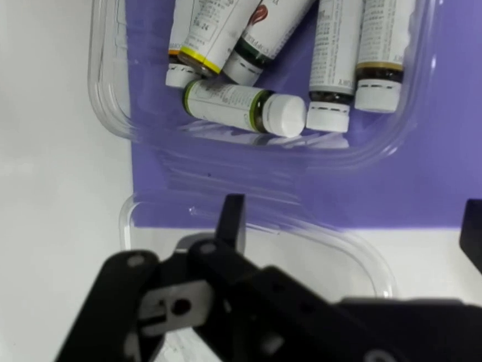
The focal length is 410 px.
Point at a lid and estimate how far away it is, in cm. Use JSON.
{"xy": [329, 114], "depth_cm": 20.5}
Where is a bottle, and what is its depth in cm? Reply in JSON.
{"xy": [341, 6], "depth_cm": 20.0}
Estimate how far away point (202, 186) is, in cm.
27.2
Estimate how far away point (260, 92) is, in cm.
21.6
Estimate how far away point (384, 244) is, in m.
0.22
